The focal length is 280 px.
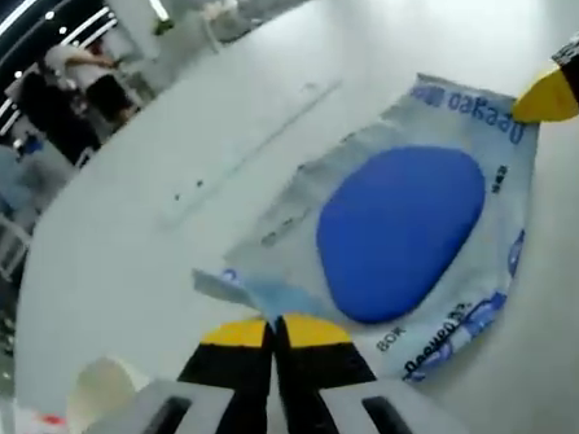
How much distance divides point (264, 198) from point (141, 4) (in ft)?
18.373

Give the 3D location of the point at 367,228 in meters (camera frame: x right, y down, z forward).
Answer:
(0.039, 0.006, 0.135)

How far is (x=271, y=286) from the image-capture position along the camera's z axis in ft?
0.439

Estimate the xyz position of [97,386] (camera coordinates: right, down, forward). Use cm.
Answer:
(-9.9, 9.3, 9.8)

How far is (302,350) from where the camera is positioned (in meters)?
0.079

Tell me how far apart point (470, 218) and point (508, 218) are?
2.3 cm

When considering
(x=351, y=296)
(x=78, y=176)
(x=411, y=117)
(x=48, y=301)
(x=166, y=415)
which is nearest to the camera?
(x=166, y=415)

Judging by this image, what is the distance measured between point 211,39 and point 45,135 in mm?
1631

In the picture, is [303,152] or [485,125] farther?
[303,152]

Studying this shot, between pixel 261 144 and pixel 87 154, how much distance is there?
2.065 m

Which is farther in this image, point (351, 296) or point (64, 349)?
point (64, 349)

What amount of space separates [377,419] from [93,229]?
459mm

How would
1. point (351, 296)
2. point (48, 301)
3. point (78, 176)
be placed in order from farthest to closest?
point (78, 176) > point (48, 301) > point (351, 296)

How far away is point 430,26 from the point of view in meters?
0.347

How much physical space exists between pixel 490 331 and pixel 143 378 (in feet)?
0.602

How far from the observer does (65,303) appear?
0.281 metres

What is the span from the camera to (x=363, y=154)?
0.162 metres

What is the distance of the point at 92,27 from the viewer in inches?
135.07

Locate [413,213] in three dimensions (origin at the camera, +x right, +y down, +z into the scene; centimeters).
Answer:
(6.4, -0.1, 13.1)

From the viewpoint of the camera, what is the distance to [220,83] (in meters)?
0.515

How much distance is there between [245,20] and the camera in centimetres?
216.2

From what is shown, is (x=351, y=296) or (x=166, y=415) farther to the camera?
(x=351, y=296)

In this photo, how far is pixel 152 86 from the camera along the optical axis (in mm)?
2140
